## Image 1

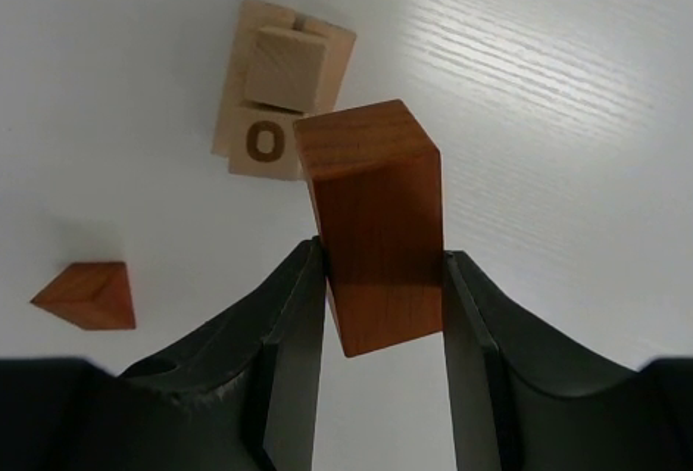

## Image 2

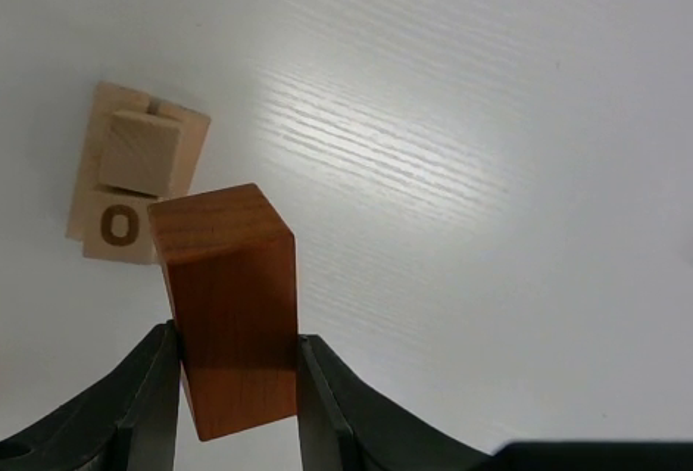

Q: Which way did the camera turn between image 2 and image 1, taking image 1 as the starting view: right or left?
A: Right
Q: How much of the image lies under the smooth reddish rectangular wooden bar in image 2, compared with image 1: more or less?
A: Less
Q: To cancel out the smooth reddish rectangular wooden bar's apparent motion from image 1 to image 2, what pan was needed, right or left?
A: Left
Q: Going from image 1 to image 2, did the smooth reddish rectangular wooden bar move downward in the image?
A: Yes
